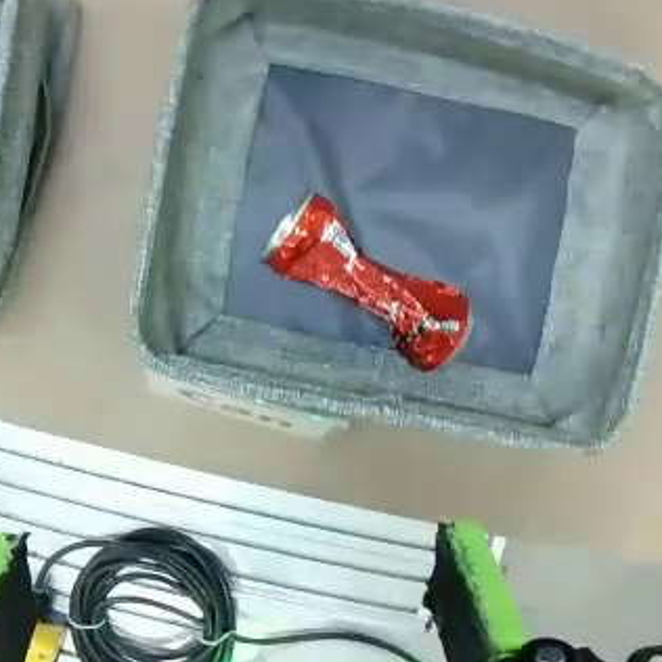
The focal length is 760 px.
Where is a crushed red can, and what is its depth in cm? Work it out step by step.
Position in the image: (311, 250)
Edge pixels: (281, 221), (462, 345)
Apparent size = sqrt((462 - 281)^2 + (345 - 221)^2) = 219 px
Physical size ≈ 12.4 cm
Distance = focal length * physical size / apparent size = 760 * 12.4 / 219 = 43.0 cm
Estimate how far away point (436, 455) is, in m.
0.469
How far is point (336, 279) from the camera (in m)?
0.414
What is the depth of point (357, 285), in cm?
41.4
